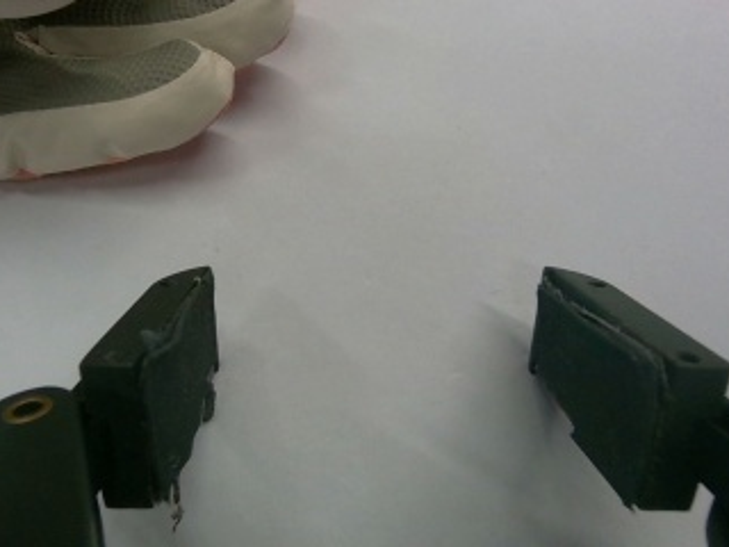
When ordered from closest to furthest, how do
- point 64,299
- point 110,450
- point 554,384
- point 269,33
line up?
point 110,450, point 554,384, point 64,299, point 269,33

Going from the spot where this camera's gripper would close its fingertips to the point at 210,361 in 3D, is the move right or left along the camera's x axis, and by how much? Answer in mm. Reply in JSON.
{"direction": "left", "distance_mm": 30}

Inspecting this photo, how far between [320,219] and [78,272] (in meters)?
0.061

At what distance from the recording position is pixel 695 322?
0.124 m

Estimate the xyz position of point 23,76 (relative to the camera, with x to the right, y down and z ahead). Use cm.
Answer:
(-8.2, -4.8, 11.4)

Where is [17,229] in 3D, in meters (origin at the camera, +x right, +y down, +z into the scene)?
(-0.089, -0.011, 0.121)

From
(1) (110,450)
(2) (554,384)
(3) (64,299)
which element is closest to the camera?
(1) (110,450)

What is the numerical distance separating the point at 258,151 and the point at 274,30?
1.33 inches

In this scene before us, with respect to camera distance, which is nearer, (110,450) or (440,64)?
(110,450)

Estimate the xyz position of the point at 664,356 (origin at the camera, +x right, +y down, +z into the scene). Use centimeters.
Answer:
(3.8, 1.1, 6.5)

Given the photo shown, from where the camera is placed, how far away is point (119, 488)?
6.3cm

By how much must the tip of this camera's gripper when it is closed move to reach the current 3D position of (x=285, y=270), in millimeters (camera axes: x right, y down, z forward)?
(-21, -7, 10)

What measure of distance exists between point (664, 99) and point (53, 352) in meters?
0.187

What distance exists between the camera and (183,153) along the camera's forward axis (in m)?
0.137

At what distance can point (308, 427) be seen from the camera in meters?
0.105

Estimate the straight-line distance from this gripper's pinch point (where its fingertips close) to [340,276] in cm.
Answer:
1.3

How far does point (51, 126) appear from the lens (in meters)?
0.113

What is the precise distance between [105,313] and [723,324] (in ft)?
0.482

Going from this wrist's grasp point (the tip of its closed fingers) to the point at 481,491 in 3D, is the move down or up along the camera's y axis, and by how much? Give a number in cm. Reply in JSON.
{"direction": "down", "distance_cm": 3.8}

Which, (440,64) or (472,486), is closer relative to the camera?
(472,486)

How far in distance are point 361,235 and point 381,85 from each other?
57mm

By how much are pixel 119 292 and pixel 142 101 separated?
0.150 ft

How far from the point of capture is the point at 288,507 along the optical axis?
9.7 cm

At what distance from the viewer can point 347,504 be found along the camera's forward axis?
0.323 feet

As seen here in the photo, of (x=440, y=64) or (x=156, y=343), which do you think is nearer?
(x=156, y=343)

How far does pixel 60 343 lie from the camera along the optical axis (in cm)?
10.8

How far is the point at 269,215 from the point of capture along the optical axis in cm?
13.0
